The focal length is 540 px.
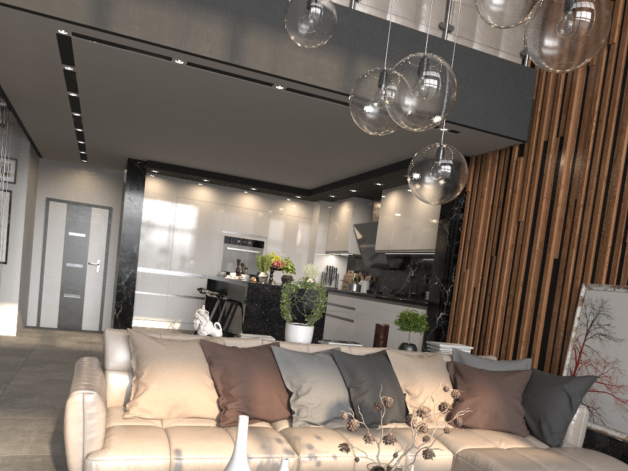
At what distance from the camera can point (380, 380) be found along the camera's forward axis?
3.38 metres

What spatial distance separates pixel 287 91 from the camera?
4.36 meters

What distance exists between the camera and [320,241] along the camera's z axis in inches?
351

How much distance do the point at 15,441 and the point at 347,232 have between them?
5.67 metres

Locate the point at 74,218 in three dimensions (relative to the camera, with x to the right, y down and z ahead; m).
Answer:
(-3.84, -0.26, 8.83)

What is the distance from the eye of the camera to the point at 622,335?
357 centimetres

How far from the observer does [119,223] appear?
29.8 ft

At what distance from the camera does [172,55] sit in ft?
12.9

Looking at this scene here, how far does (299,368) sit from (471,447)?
1.13 metres

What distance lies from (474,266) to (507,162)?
0.97m

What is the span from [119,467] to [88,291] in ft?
23.3

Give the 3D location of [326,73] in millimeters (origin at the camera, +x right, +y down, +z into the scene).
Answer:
(90, -1160, 4190)

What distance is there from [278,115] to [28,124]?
335 centimetres

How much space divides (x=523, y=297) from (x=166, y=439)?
3250 mm

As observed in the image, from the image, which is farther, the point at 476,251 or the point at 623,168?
the point at 476,251

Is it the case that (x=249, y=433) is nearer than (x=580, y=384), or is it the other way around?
(x=249, y=433)

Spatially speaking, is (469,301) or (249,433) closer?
(249,433)

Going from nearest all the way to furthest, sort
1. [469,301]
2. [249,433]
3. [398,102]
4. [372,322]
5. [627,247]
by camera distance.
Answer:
[398,102] → [249,433] → [627,247] → [469,301] → [372,322]

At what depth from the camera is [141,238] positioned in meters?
8.19

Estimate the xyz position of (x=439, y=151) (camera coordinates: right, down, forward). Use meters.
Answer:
(0.48, -0.32, 2.16)

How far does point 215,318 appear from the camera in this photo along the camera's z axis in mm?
7584

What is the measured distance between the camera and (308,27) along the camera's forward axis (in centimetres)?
200

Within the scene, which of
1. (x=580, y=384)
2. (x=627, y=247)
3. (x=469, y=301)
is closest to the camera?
(x=580, y=384)
